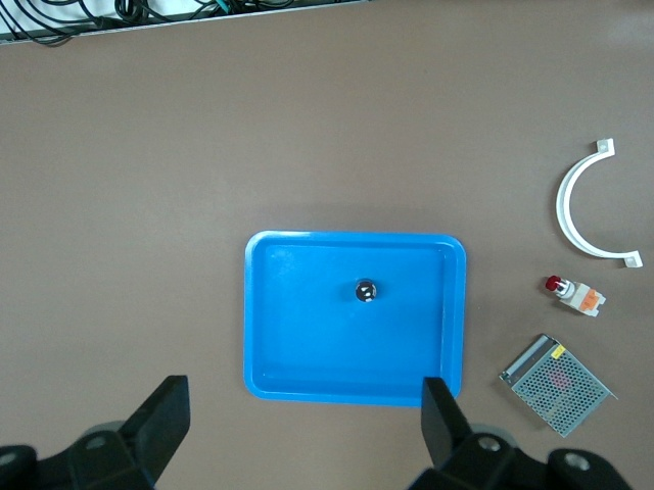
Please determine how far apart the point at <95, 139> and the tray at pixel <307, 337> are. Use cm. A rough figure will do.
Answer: 47 cm
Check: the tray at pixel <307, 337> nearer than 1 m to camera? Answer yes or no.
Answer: yes
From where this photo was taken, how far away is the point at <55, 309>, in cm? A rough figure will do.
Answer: 66 cm
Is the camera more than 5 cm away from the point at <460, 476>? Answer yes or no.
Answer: yes
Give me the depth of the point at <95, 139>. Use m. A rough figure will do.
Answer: 0.64 m
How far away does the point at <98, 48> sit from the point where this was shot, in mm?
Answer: 637 mm
